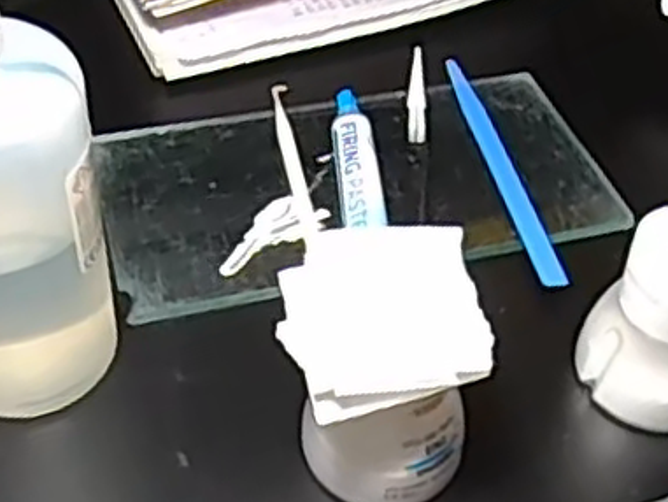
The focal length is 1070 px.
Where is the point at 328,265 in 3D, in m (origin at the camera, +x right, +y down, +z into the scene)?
(-0.002, 0.004, 0.311)

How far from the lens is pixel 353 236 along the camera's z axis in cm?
32.0

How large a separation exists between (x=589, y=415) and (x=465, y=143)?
132 millimetres

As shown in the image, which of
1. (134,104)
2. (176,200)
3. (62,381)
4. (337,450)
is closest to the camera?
(337,450)

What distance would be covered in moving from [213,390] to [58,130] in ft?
0.368

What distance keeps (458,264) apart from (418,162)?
0.128 metres

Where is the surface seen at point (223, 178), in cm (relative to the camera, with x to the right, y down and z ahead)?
(-4.4, -2.9, 42.9)

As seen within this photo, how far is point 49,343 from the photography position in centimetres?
36.2

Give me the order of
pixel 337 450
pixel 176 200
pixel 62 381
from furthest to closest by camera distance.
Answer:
pixel 176 200 > pixel 62 381 > pixel 337 450

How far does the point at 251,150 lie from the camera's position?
0.440m

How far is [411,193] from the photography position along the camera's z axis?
0.428 metres

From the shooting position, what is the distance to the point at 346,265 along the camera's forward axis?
311 mm

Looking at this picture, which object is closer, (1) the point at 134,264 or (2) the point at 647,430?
(2) the point at 647,430

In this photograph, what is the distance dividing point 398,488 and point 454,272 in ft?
0.223

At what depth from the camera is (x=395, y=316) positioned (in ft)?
0.987

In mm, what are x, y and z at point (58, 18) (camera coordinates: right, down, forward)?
(-129, -109, 493)

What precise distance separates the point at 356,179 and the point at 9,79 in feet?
0.528

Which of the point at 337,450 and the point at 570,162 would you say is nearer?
the point at 337,450

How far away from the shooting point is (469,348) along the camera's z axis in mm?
293

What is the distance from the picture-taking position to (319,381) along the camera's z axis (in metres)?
0.288

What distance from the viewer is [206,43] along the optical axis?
476 mm

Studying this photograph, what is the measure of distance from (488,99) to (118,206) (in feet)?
0.562
